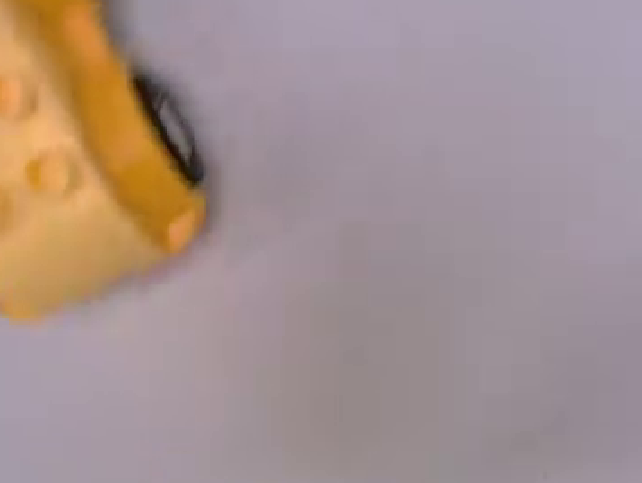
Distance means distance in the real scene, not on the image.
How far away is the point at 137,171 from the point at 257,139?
0.123 feet

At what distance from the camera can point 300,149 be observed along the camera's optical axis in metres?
0.169

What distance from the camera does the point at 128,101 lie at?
13.6cm

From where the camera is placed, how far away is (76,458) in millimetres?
176

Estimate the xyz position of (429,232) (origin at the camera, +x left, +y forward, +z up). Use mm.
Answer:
(-26, 172, 2)

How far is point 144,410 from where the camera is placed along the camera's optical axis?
0.573 ft

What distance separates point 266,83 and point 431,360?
78 mm

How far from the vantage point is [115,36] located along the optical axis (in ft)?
0.538

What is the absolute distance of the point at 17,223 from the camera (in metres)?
0.131

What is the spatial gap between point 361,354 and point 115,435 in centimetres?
6.7

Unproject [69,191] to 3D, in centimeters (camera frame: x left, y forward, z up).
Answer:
(4.7, 13.1, 0.9)

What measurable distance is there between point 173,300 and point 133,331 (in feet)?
0.042

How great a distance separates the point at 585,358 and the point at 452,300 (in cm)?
3.7

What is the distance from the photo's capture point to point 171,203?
147mm

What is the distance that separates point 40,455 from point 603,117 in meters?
0.162

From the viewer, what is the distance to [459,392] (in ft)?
0.581

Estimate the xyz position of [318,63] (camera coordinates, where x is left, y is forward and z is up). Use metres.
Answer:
(0.001, 0.166, 0.040)

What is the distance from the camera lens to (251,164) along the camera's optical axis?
0.168 m
